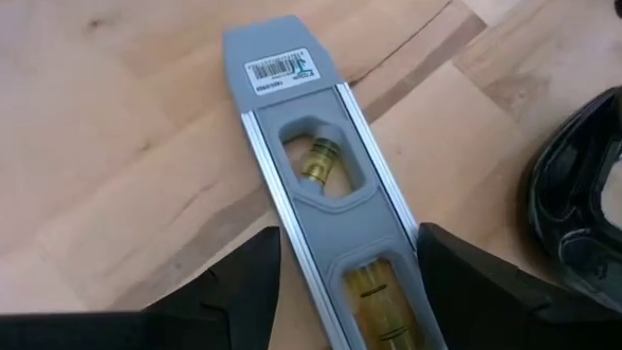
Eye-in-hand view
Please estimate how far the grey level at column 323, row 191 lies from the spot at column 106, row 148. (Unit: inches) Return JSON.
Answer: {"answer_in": 2.5}
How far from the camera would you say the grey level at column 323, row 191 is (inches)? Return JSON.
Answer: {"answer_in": 3.8}
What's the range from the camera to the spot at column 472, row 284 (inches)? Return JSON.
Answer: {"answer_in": 2.8}
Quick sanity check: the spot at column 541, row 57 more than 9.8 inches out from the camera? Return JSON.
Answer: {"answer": false}
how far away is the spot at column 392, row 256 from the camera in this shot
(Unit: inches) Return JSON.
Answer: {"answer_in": 3.5}
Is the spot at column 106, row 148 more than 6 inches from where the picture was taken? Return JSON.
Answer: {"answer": false}
